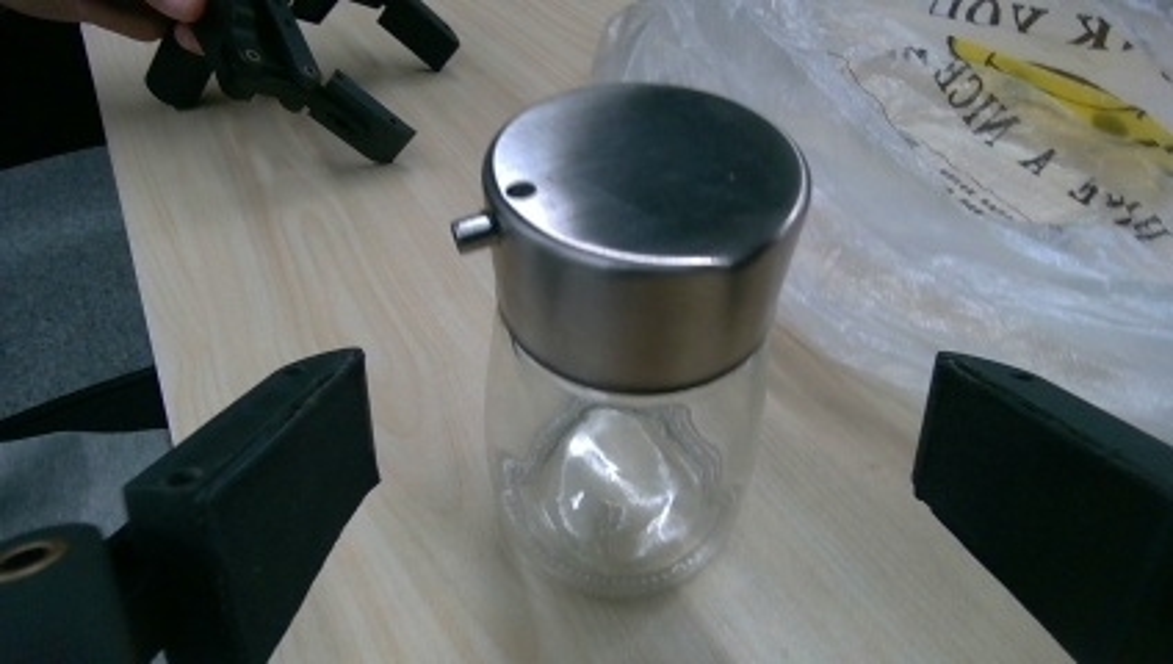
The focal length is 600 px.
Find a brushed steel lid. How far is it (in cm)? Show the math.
Position in the image: (637, 225)
Edges: (486, 188), (781, 281)
Apparent size = √((781 − 486)² + (281 − 188)²) = 309 px
True size ≈ 4.6 cm
Distance = focal length × true size / apparent size = 600 × 4.6 / 309 = 8.9 cm
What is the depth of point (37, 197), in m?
1.22
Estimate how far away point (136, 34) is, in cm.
27.4
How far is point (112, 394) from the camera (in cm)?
38.0
